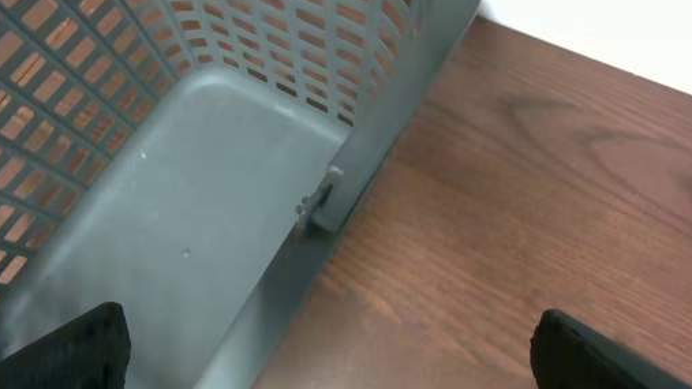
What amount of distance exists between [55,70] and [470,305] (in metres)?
0.40

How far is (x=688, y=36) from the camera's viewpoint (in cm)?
41.7

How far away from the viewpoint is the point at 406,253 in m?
0.43

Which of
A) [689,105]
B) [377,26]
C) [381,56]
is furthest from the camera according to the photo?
[689,105]

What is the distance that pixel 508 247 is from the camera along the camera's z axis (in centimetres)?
43.1

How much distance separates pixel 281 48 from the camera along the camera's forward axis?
369 millimetres

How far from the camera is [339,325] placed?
0.41 m

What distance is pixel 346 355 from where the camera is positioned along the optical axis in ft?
1.33

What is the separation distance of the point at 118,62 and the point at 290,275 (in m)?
0.32

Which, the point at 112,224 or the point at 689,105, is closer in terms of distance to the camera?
the point at 112,224

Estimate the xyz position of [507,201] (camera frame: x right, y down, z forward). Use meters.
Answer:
(0.160, 0.006, 0.445)

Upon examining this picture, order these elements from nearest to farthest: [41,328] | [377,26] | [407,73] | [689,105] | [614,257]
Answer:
[407,73]
[377,26]
[41,328]
[614,257]
[689,105]

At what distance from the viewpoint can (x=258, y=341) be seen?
0.15 m

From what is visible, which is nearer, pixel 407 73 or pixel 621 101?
pixel 407 73

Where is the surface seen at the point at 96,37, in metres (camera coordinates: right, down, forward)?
(-0.201, -0.126, 0.346)

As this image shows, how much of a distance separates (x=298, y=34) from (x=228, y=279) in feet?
0.73

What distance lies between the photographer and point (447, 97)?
0.48 metres

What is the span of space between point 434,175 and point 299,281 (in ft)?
1.05

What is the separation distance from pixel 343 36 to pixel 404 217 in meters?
0.19

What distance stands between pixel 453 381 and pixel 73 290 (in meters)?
0.35

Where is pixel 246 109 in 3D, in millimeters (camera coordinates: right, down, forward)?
(-102, -87, 449)

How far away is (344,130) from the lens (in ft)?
1.40

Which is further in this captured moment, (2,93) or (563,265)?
(563,265)
